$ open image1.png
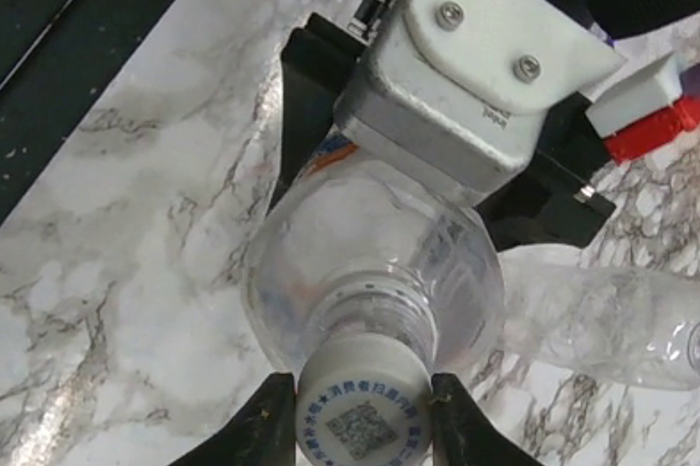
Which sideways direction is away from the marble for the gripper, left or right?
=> right
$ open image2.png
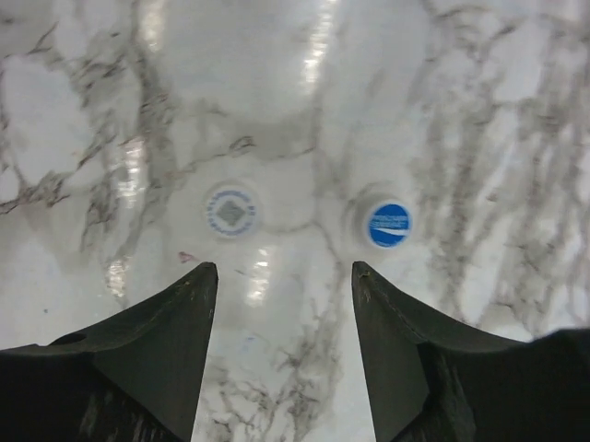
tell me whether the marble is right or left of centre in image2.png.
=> left
